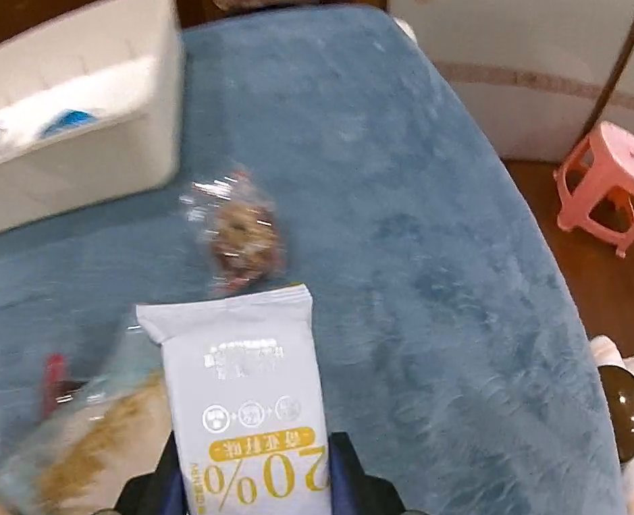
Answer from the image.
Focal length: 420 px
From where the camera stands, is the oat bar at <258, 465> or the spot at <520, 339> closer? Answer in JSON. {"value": "oat bar at <258, 465>"}
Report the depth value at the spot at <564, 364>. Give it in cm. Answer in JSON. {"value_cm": 23}
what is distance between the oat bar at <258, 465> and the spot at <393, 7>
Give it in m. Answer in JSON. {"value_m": 0.94}
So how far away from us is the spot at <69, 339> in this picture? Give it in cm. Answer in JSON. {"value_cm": 24}
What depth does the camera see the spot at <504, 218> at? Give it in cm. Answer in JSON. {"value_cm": 29}
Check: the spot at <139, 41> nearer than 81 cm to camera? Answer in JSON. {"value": true}
